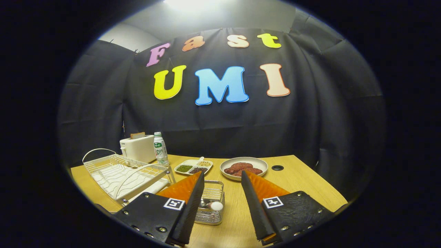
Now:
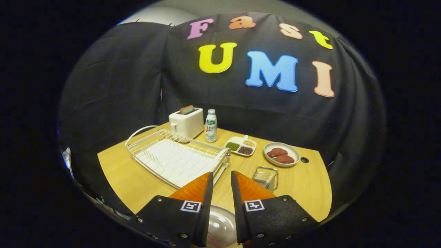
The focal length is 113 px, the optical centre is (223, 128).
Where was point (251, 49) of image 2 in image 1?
[199, 68]
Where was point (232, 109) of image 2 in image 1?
[185, 132]
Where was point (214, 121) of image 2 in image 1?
[161, 143]
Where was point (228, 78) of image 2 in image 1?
[180, 102]
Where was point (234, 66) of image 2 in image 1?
[184, 89]
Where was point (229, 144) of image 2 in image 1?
[181, 166]
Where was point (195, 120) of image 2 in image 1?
[146, 145]
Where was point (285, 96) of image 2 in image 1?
[237, 108]
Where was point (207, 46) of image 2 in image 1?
[161, 72]
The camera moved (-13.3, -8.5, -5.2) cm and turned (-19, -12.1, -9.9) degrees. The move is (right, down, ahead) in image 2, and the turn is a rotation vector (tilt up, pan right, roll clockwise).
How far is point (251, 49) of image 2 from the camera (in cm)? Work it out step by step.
In image 1: (199, 68)
Lens distortion: too large to triangulate
Depth by eye ≈ 55.0 cm
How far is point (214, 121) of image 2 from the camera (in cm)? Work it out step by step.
In image 1: (161, 143)
Lens distortion: too large to triangulate
Depth by eye ≈ 55.3 cm
